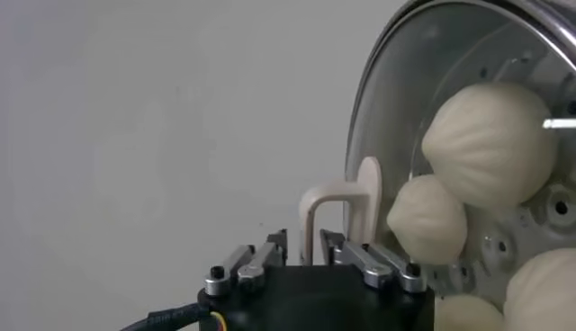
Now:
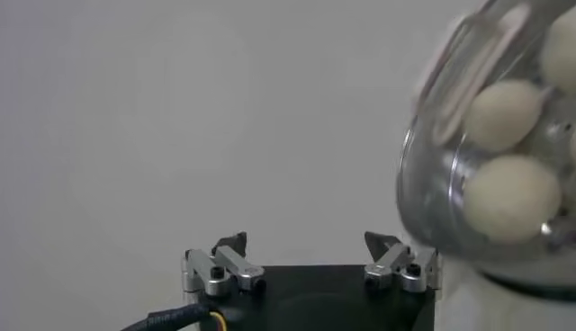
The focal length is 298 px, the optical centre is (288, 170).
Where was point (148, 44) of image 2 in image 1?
[52, 216]
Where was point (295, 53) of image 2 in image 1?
[206, 162]
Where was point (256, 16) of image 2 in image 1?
[149, 143]
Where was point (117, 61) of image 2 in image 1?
[26, 246]
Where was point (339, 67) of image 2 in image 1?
[257, 156]
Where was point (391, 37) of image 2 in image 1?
[297, 105]
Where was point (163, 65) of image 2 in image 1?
[76, 230]
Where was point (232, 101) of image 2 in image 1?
[163, 236]
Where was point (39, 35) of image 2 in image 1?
out of view
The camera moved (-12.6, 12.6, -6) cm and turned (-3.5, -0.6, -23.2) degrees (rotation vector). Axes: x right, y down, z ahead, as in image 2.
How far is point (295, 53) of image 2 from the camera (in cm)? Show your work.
In image 1: (206, 162)
Lens distortion: small
Without the rotation = (206, 162) rotated by (3.5, 0.6, 23.2) degrees = (222, 113)
Shift in x = 222 − 295 = -73 px
Pixels from centre = 222 − 288 = -66 px
Depth = (focal length × move right − pixels from centre × move ahead) / shift = (298 × (-12.6) − (-66) × (-6)) / (-73) = (-3754.8 − 396) / (-73) = -4150.8 / (-73) = 56.9 cm
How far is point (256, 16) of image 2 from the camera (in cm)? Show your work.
In image 1: (149, 143)
Lens distortion: small
Without the rotation = (149, 143) rotated by (3.5, 0.6, 23.2) degrees = (177, 73)
Shift in x = 177 − 256 = -79 px
Pixels from centre = 177 − 288 = -111 px
Depth = (focal length × move right − pixels from centre × move ahead) / shift = (298 × (-12.6) − (-111) × (-6)) / (-79) = (-3754.8 − 666) / (-79) = -4420.8 / (-79) = 56.0 cm
